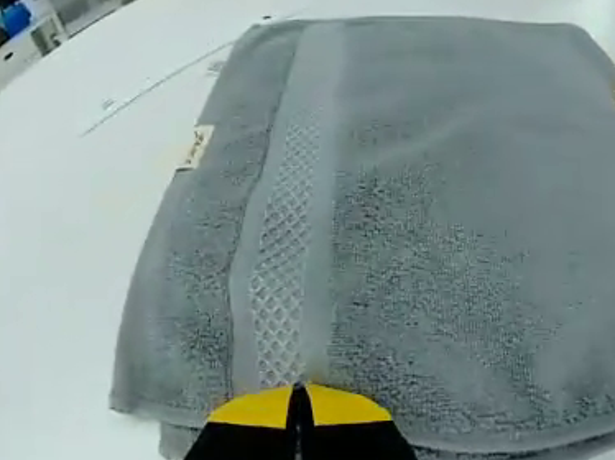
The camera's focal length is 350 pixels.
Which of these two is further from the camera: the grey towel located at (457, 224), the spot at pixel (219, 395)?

grey towel located at (457, 224)

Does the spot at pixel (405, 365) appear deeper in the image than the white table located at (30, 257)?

No.

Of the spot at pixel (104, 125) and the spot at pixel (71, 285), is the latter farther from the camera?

No.

